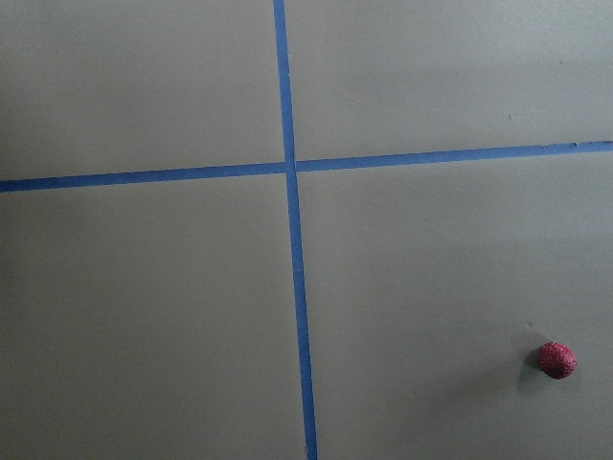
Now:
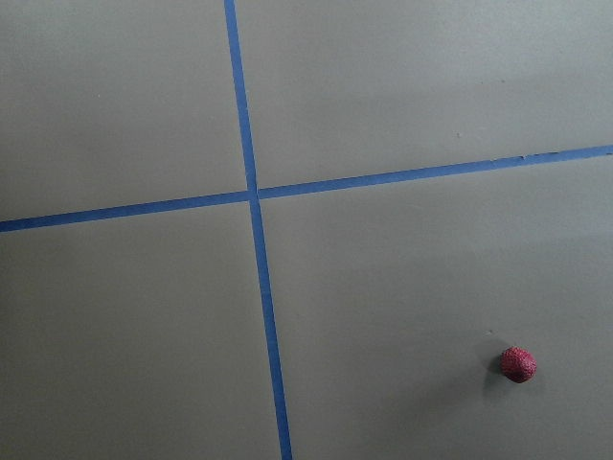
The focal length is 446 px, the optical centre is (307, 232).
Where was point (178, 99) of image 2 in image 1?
[216, 60]
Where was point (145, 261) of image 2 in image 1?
[173, 230]
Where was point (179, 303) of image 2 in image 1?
[207, 276]
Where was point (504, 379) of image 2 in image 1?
[540, 374]
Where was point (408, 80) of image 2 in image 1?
[461, 55]
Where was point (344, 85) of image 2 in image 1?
[393, 56]
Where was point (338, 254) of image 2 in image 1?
[376, 235]
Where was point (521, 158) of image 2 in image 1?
[574, 145]
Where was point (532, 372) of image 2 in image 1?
[572, 368]
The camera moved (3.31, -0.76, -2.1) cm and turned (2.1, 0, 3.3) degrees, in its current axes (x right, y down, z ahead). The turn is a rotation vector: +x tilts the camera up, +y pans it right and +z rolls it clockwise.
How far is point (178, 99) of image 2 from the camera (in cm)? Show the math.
Match in image 1: (216, 60)
Lens distortion: small
With the camera's turn undone = (216, 60) rotated by (-2.1, 0, -3.3) degrees = (208, 84)
Disparity in x = 208 - 178 = 30 px
Pixels from centre = 208 - 307 = -99 px
Depth = (focal length * move right - pixels from centre * move ahead) / disparity = (446 * 3.31 - (-99) * (-2.1)) / 30 = (1476.26 - 207.9) / 30 = 1268.36 / 30 = 42.3 cm
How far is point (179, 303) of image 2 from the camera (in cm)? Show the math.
Match in image 1: (207, 276)
Lens distortion: small
With the camera's turn undone = (207, 276) rotated by (-2.1, 0, -3.3) degrees = (210, 298)
Disparity in x = 210 - 179 = 31 px
Pixels from centre = 210 - 307 = -97 px
Depth = (focal length * move right - pixels from centre * move ahead) / disparity = (446 * 3.31 - (-97) * (-2.1)) / 31 = (1476.26 - 203.7) / 31 = 1272.56 / 31 = 41.1 cm
